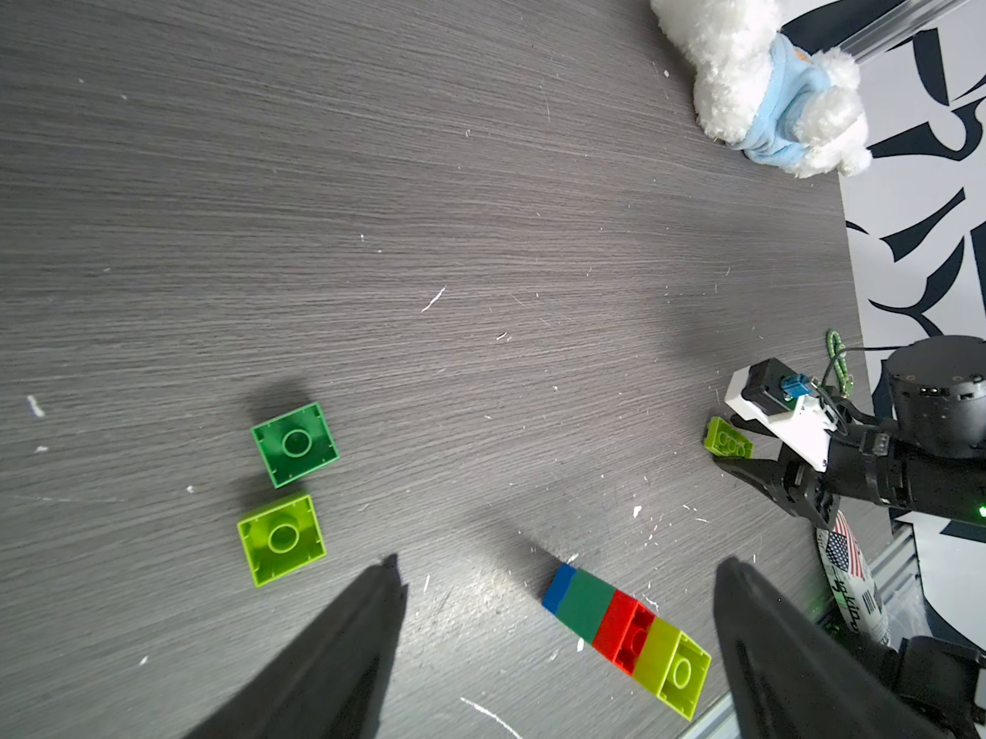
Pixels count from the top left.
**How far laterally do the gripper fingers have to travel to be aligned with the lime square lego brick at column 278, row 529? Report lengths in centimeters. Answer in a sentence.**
Centering the tool tip on the lime square lego brick at column 278, row 529 calls for a sideways translation of 14.1 cm to the left.

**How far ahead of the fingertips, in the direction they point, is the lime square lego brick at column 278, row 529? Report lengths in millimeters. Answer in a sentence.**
The approach depth from the fingertips to the lime square lego brick at column 278, row 529 is about 90 mm.

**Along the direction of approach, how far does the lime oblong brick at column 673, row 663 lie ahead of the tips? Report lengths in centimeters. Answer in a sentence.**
The approach depth from the fingertips to the lime oblong brick at column 673, row 663 is about 6.5 cm.

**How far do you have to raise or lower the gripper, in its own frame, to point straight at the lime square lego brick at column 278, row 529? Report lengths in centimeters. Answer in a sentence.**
In the gripper's own frame, the vertical correction needed to align with the lime square lego brick at column 278, row 529 is 8.4 cm down.

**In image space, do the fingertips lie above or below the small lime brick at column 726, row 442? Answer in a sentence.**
The fingertips appear below the small lime brick at column 726, row 442 in the frame.

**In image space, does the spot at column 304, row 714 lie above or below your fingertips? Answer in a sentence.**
In the photo, the spot at column 304, row 714 is below the fingertips.

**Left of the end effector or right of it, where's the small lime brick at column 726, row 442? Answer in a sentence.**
In the photo, the small lime brick at column 726, row 442 is found to the right of the gripper.

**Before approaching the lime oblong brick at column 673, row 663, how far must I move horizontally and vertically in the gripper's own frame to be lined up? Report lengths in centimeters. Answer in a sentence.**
The alignment correction needed for the lime oblong brick at column 673, row 663 in the tool frame is 6.6 cm to the right and 15.0 cm down.

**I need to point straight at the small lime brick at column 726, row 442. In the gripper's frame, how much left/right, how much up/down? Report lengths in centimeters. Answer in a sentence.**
The sideways and vertical offset from the gripper's axis to the small lime brick at column 726, row 442 is 18.1 cm to the right and 17.6 cm down.

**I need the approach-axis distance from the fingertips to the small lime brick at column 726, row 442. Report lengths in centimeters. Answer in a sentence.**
Measured along the approach axis, the fingertips are short of the small lime brick at column 726, row 442 by 27.7 cm.

